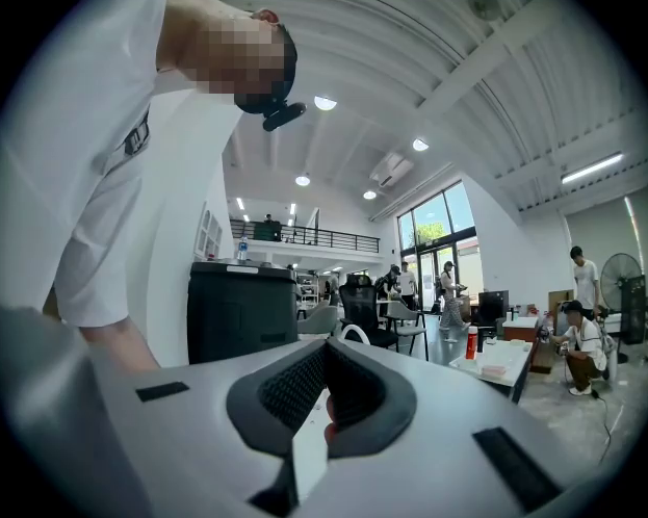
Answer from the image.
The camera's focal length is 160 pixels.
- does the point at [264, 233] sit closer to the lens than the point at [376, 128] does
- nope
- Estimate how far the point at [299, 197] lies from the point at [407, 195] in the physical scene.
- 4.3 meters
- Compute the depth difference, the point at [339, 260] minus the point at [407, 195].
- 1.4 meters
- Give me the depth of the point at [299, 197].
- 6.2 meters
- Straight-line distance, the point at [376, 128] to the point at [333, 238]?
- 4.4 meters
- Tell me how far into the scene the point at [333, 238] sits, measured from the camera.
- 6.7 meters
